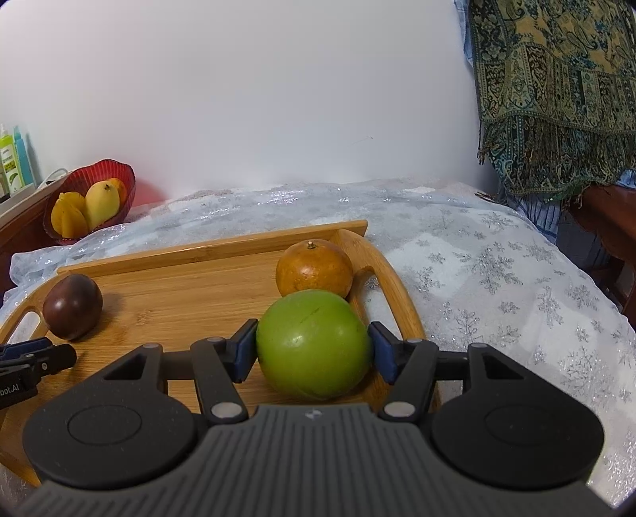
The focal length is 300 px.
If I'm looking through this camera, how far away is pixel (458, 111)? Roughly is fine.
50 cm
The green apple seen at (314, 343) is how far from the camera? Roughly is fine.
11 cm
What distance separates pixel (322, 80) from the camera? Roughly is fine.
49 cm
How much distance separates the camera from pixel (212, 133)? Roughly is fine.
54 cm
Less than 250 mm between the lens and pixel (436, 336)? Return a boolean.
true
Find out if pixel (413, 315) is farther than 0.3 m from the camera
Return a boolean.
false
